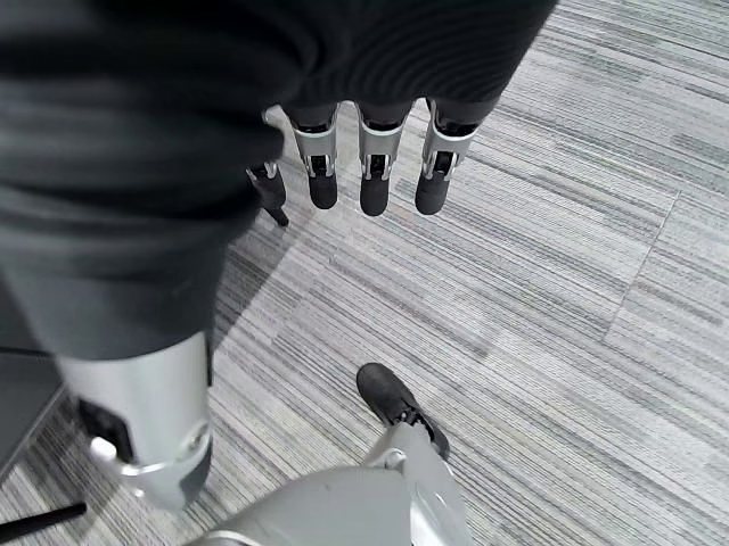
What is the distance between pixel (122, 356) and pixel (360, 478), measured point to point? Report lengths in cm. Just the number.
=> 18
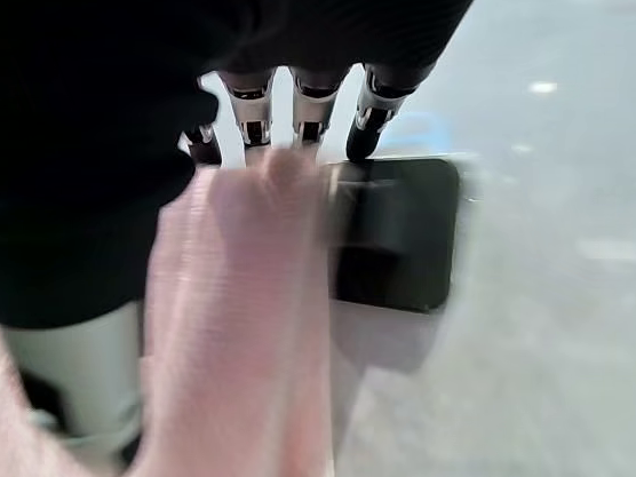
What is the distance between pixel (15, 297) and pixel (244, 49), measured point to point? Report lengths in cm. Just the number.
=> 6
